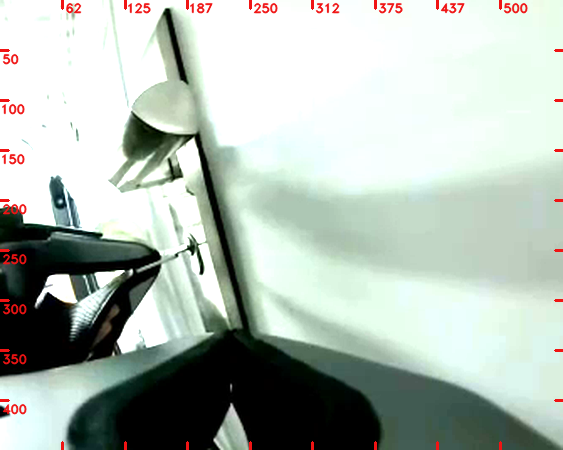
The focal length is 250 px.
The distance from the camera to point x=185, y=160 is 17.0 cm.
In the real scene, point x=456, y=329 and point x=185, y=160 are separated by 18.0 cm, point to point.
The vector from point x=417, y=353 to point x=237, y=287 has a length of 13.5 cm.
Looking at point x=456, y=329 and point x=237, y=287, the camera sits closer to point x=456, y=329.
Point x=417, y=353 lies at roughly 9.7 cm from the camera.
